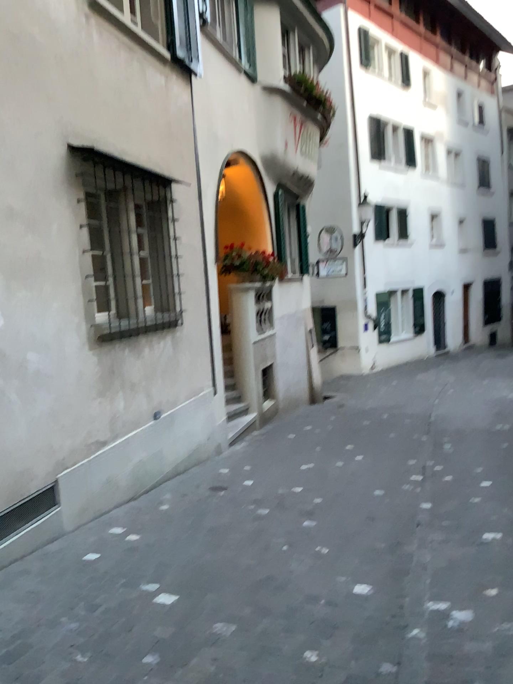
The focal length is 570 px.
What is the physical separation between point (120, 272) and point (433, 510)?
323 centimetres

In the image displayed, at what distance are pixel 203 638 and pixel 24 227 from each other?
266cm

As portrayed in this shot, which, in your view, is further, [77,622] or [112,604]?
[112,604]

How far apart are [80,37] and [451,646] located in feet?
15.5

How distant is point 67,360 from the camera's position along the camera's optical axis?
4094 millimetres

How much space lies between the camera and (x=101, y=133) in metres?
4.62

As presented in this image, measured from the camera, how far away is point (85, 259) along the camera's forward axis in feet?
14.2

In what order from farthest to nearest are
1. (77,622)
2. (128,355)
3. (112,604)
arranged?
(128,355), (112,604), (77,622)

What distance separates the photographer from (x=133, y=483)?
4.93 m

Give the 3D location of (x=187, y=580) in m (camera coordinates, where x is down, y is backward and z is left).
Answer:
(1.40, -3.24, 0.39)

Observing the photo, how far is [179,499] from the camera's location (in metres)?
4.85

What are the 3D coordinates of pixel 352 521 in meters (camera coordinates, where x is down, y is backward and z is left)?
(1.43, -4.38, -0.75)

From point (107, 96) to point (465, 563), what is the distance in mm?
4397

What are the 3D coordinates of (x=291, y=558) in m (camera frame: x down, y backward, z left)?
(1.41, -3.60, -0.23)

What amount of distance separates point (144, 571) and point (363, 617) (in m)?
1.30

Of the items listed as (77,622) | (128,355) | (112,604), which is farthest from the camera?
(128,355)

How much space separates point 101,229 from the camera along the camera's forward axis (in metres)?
4.55

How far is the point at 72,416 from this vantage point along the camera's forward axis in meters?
4.15

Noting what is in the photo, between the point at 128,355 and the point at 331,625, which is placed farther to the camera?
the point at 128,355

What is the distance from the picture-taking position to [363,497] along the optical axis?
16.3 feet

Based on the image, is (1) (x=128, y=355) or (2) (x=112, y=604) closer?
(2) (x=112, y=604)

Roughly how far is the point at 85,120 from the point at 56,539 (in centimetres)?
311

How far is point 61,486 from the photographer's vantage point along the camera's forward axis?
3971mm
